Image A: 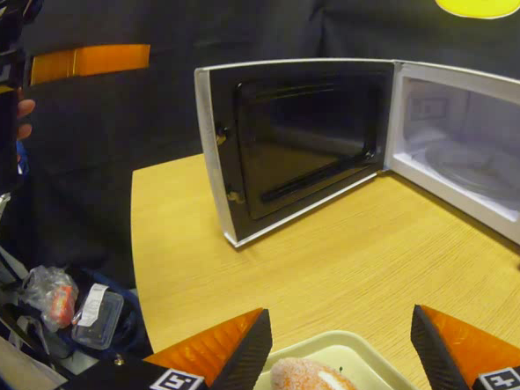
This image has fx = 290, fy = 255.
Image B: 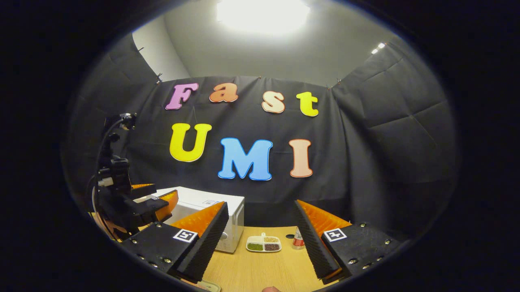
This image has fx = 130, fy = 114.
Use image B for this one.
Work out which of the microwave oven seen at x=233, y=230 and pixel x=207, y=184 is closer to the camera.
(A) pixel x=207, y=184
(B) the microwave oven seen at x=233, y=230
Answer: B
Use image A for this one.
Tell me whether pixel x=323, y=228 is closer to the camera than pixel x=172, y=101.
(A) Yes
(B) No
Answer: A
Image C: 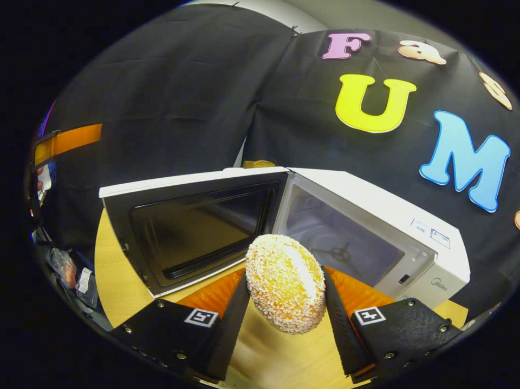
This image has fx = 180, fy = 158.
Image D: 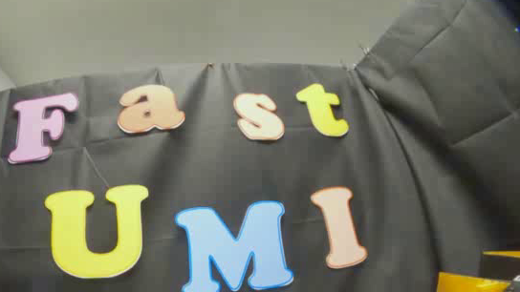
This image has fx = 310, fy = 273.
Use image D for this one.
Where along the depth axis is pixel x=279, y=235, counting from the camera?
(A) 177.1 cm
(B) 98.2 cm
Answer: B
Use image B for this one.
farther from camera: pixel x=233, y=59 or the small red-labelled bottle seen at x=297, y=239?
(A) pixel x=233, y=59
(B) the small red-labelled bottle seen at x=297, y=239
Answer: A
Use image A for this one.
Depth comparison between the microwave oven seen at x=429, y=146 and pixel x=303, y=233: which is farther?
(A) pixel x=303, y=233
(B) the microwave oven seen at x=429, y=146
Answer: B
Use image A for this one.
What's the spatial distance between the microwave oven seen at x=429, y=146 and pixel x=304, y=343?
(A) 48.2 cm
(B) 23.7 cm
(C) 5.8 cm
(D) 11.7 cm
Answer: A
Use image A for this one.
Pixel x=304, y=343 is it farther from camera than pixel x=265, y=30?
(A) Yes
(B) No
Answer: B
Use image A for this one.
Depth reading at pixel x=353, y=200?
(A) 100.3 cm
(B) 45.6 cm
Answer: B
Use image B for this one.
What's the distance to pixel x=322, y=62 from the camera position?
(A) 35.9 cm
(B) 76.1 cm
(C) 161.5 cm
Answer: C
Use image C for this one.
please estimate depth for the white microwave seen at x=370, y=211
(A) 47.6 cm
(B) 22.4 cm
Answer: B
